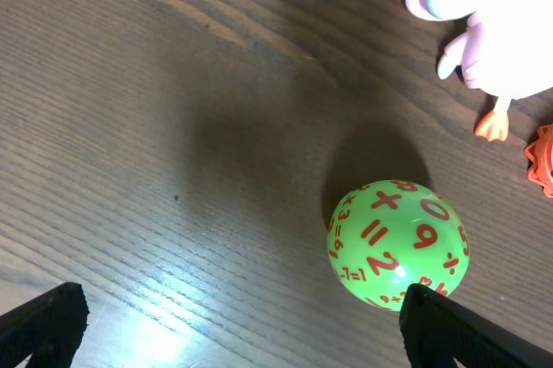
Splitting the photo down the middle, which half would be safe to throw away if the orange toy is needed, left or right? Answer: Left
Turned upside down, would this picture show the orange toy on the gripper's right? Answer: No
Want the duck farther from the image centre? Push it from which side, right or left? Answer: Left
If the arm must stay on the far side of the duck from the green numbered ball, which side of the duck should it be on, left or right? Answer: Right
